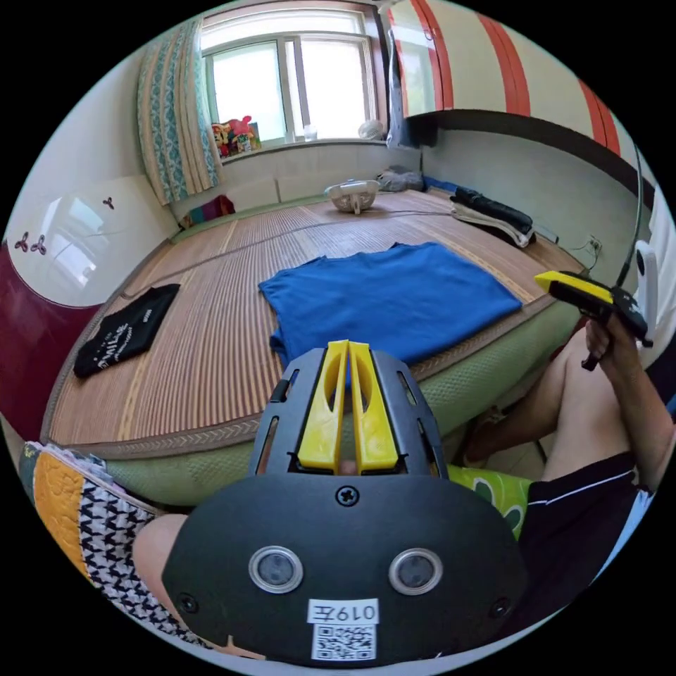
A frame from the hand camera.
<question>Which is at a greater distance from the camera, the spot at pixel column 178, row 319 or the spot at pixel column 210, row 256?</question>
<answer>The spot at pixel column 210, row 256</answer>
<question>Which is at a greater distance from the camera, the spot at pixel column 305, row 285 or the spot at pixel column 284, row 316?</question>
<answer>The spot at pixel column 305, row 285</answer>
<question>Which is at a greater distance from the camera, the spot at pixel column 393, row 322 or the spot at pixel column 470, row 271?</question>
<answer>The spot at pixel column 470, row 271</answer>
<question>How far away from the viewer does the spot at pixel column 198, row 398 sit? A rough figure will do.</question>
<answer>About 30cm</answer>
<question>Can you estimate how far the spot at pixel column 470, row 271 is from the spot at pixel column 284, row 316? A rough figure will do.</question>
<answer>About 54cm</answer>
